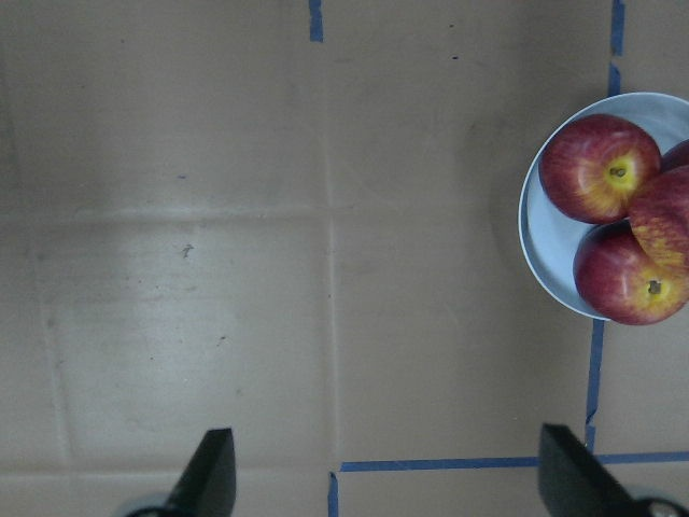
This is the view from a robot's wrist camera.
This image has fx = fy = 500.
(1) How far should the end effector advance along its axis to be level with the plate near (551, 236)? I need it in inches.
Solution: approximately 10.2 in
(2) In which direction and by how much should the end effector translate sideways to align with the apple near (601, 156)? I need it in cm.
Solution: right: 15.8 cm
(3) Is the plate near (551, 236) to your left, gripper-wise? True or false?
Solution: false
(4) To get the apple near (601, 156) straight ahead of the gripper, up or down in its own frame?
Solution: up
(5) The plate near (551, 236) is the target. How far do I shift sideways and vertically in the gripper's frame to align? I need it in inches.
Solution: right: 6.1 in, up: 2.0 in
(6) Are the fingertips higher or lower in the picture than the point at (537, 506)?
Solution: higher
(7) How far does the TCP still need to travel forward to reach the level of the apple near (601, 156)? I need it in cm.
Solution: approximately 19.0 cm
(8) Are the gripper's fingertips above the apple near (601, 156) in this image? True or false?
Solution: false
